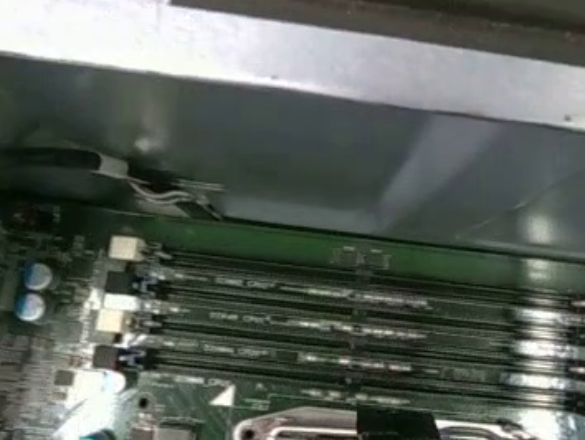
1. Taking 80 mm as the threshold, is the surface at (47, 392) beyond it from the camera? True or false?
true
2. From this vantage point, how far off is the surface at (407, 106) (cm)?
6 cm
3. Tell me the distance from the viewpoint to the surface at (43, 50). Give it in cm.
6 cm
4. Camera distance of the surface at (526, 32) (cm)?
6 cm
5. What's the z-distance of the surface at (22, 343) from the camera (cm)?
21 cm
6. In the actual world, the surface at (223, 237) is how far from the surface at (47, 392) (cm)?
7 cm
